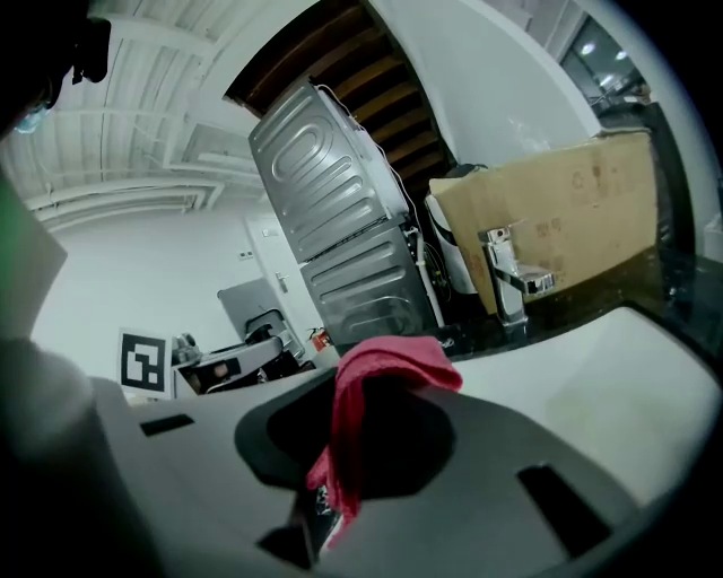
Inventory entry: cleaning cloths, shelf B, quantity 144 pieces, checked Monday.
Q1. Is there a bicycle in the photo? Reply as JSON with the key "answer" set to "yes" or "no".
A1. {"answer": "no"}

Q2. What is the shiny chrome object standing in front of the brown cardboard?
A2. It is a faucet.

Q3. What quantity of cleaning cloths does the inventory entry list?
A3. The entry lists 144 pieces.

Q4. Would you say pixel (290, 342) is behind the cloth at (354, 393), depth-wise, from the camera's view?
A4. yes

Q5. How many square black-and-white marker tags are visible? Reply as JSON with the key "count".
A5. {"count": 1}

